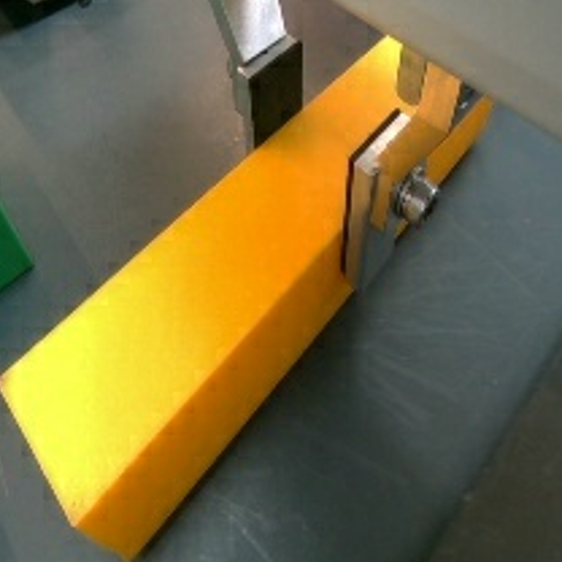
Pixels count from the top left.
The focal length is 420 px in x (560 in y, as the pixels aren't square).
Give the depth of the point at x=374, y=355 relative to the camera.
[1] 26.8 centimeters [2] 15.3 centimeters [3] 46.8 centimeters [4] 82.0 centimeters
[2]

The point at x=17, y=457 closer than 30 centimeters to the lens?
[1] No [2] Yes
[2]

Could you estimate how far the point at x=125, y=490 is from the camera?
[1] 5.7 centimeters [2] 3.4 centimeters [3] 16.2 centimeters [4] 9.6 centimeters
[4]

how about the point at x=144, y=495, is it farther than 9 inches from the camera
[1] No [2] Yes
[1]

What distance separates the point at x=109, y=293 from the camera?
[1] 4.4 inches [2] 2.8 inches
[1]

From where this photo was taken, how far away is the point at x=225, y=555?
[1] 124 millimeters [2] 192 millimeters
[1]

